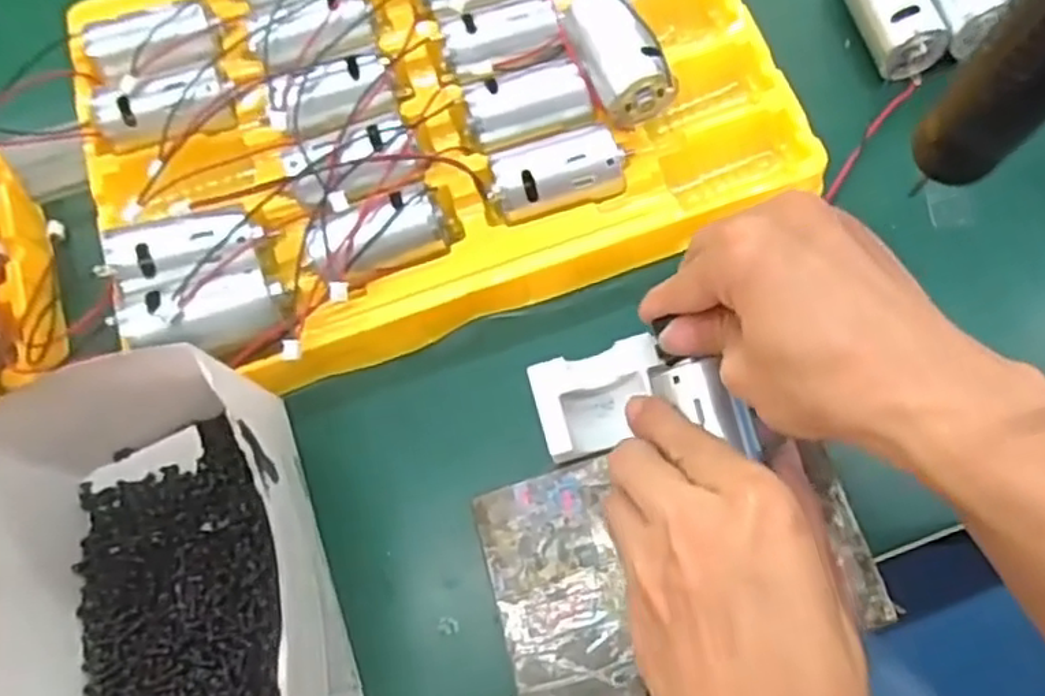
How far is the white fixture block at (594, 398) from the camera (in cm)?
33.7
